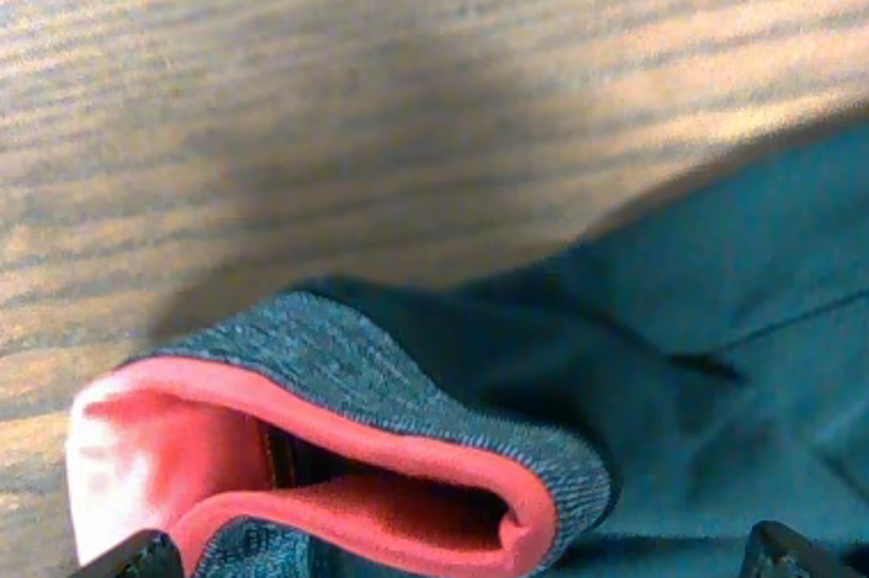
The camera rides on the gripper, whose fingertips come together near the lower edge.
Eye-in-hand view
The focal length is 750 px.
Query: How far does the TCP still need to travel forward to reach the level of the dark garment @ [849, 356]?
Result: Roughly 9.2 cm.
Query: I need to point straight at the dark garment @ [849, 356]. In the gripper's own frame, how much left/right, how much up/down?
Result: 10.3 cm to the right, then 2.3 cm down.
